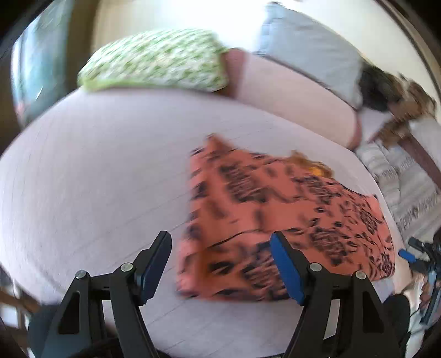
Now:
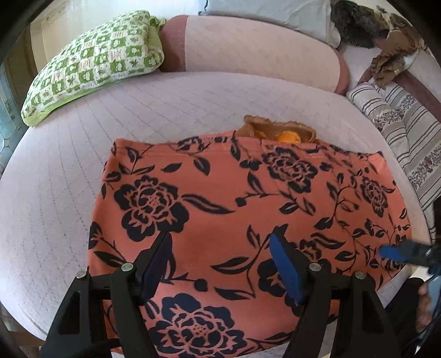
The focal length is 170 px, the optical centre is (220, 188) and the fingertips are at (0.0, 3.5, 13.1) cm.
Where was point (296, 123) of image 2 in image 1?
[321, 163]
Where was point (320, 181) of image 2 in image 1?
[334, 201]
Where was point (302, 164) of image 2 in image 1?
[323, 189]
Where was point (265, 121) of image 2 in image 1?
[303, 156]
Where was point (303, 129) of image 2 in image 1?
[325, 169]
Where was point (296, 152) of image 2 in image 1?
[320, 181]
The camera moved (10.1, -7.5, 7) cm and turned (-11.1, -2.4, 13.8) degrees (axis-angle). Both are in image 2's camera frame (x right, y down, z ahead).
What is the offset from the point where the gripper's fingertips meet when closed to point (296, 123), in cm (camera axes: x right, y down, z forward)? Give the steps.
Same point in image 1: (321, 163)
Lens distortion: too large to triangulate
Depth ~ 26.3 cm
Right of the camera ~ 13.4 cm
Down from the camera ~ -11.6 cm
Offset = (right, down, depth) - fingertips = (13.4, -11.6, 26.3) - (0.0, 3.5, 13.1) = (13.4, -15.1, 13.2) cm
Between the fingers? no
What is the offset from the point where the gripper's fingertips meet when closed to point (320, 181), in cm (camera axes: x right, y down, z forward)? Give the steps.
Same point in image 1: (334, 201)
Lens distortion: too large to triangulate
Depth ~ 20.1 cm
Right of the camera ~ 13.5 cm
Down from the camera ~ -0.9 cm
Offset = (right, down, depth) - fingertips = (13.5, -0.9, 20.1) - (0.0, 3.5, 13.1) = (13.5, -4.4, 7.0) cm
Between the fingers? no
